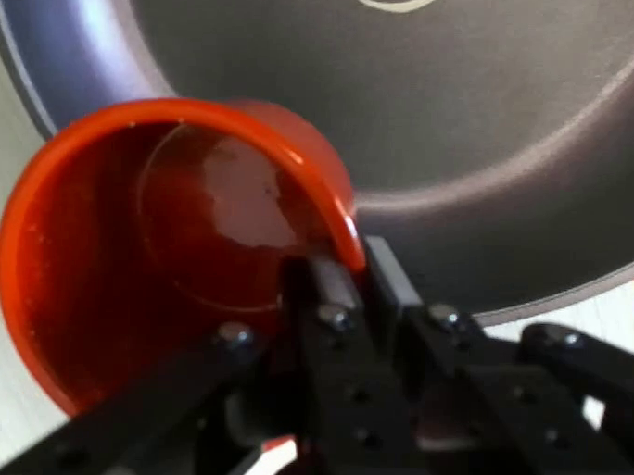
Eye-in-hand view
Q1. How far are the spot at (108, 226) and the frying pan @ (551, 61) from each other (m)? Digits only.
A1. 0.197

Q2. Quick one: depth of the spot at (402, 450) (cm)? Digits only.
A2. 9.1

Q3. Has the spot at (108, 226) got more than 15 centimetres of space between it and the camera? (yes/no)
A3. yes

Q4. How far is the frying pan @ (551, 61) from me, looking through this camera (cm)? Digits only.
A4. 29.7

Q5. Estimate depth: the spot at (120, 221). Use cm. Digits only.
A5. 21.5

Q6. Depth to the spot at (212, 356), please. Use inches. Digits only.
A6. 4.5

